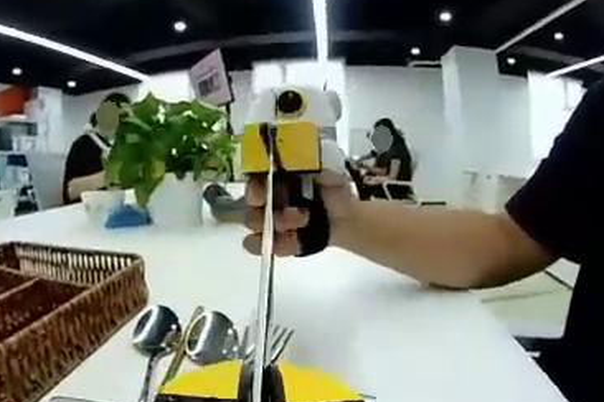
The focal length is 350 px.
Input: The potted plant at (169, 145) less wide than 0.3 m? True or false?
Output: true
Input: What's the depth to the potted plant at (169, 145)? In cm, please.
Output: 72.1 cm
